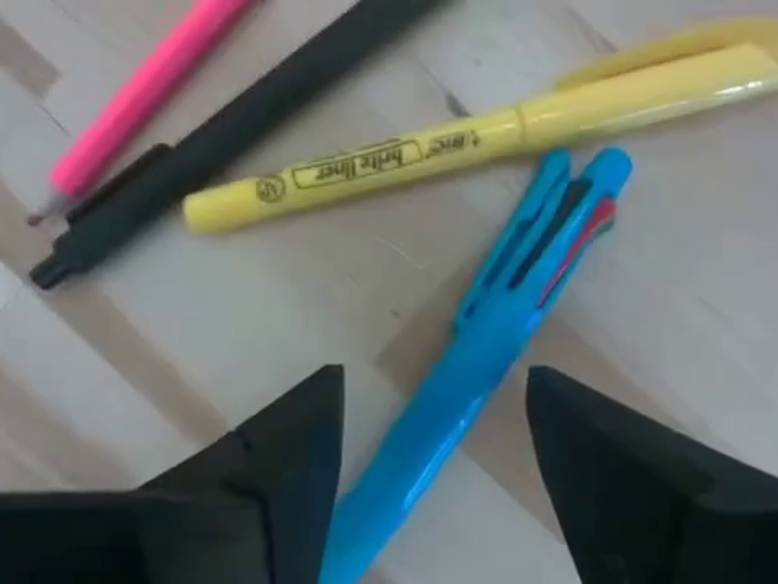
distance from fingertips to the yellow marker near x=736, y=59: 3.5 in
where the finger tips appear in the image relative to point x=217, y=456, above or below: above
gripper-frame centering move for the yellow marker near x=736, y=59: 2.4 in to the right, 2.5 in up
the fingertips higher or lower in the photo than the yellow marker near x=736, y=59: lower
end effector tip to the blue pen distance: 1.7 in
